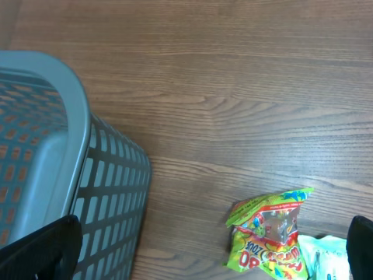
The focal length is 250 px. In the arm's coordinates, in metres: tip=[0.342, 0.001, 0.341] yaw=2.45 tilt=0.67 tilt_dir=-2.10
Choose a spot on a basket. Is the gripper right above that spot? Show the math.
Basket: at (78, 101)
Where the gripper would land: (234, 200)
Offset right in the image ≈ -0.112 m
Offset up in the image ≈ 0.082 m
Image right, in the arm's axes = (cos(yaw), sin(yaw)) = (cos(2.45), sin(2.45)) = (-0.770, 0.638)
Image up, in the arm's axes = (-sin(yaw), cos(yaw)) = (-0.638, -0.770)
Move = offset right × image right + offset up × image up = -0.112 × (-0.770, 0.638) + 0.082 × (-0.638, -0.770) = (0.034, -0.135) m
New position = tip + move = (0.342, 0.001) + (0.034, -0.135) = (0.376, -0.134) m
Distance to move = √(0.034² + (-0.135)²) = 0.139 m
Lined up (within 0.02 m)? 0.139 ≥ 0.02, so no
